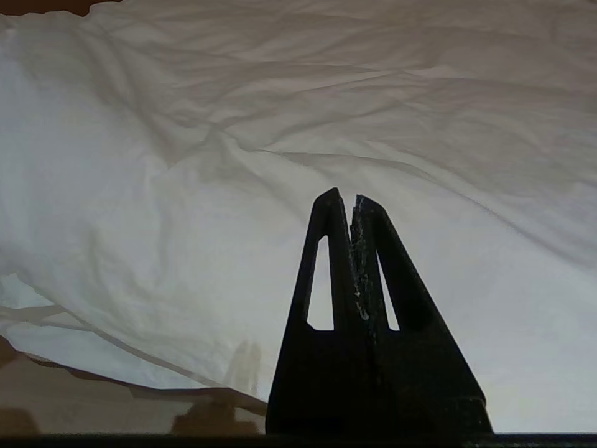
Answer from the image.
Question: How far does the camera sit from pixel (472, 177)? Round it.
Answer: Roughly 18 in.

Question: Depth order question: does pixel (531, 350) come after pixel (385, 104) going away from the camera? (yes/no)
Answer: No.

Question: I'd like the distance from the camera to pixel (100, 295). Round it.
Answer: Roughly 17 in.

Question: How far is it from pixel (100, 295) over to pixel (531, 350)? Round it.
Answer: Roughly 18 in.

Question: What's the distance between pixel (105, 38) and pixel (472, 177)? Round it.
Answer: Roughly 25 in.

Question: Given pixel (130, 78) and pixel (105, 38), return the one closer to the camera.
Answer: Pixel (130, 78).

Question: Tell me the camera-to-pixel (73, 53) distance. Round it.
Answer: Roughly 21 in.

